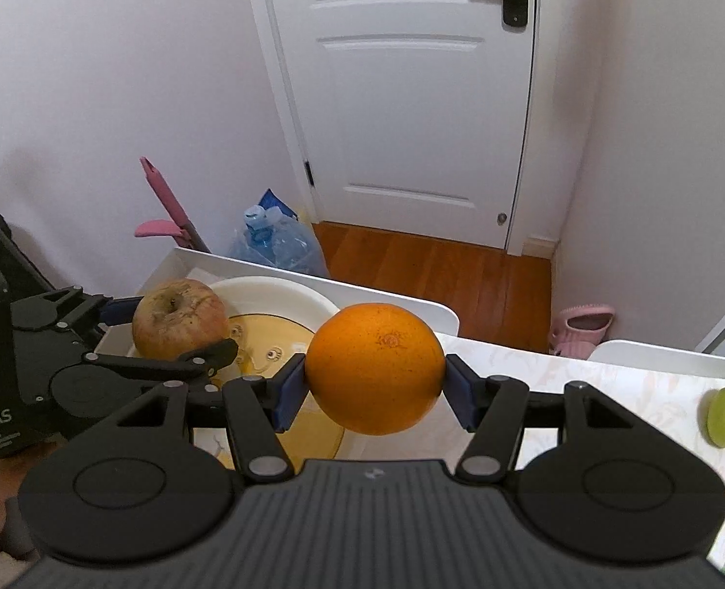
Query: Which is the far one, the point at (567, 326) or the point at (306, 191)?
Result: the point at (306, 191)
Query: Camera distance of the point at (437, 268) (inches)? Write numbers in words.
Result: fifty-two inches
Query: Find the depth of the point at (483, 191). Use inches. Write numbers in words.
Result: forty-five inches
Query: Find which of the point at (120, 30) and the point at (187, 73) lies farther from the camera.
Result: the point at (187, 73)
